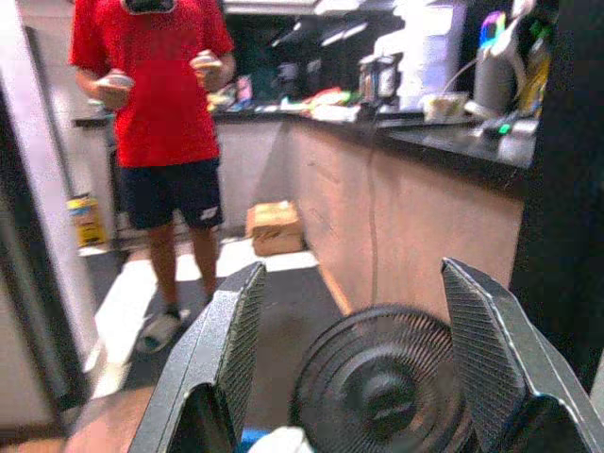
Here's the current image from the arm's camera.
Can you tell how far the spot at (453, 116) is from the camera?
About 121.4 cm.
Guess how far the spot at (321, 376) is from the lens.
About 59.3 cm.
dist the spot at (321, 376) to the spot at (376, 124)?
About 76.4 cm.
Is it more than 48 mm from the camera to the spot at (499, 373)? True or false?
True.
